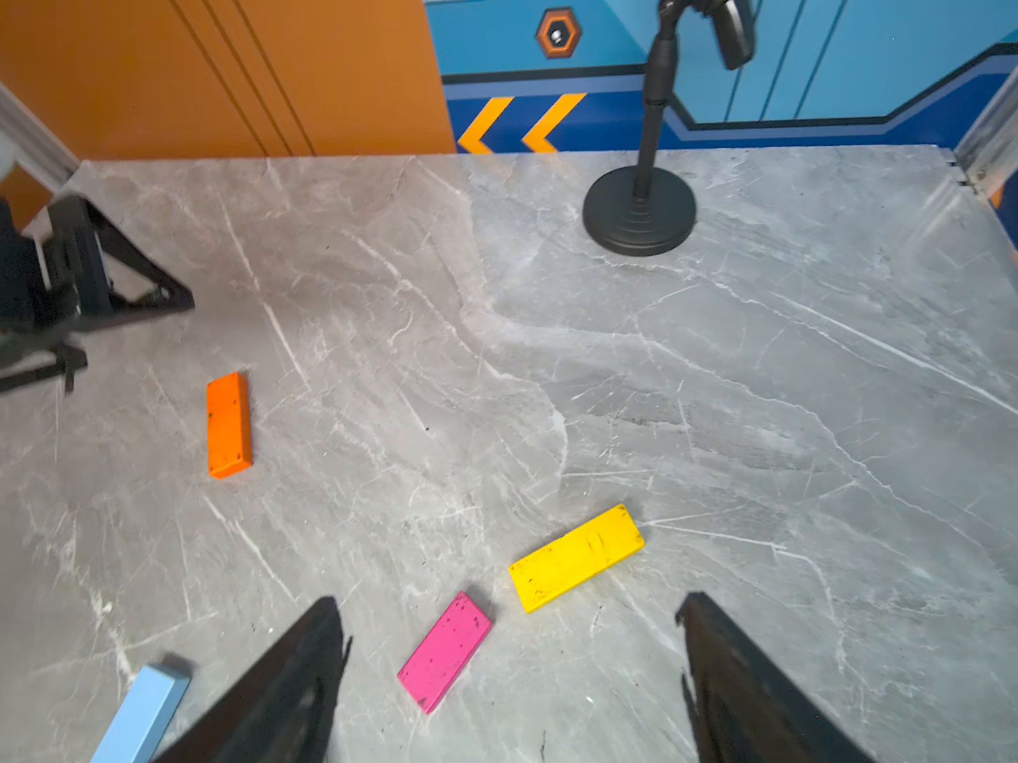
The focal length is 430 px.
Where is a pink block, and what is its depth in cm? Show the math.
Location: (446, 652)
Edges: (425, 638), (464, 667)
Size in pixels = sqrt((464 - 425)**2 + (667 - 638)**2) = 49 px
Physical size ~ 3.0 cm
Distance from the camera = focal length * physical size / size in pixels = 430 * 3.0 / 49 = 26.3 cm
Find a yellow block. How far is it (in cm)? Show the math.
Location: (576, 558)
Edges: (517, 591), (635, 524)
Size in pixels = sqrt((635 - 517)**2 + (591 - 524)**2) = 136 px
Physical size ~ 9.0 cm
Distance from the camera = focal length * physical size / size in pixels = 430 * 9.0 / 136 = 28.5 cm
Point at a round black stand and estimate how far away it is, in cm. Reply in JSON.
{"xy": [638, 209], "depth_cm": 43.8}
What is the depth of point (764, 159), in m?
0.47
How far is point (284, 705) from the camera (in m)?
0.07
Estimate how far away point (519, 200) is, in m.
0.49
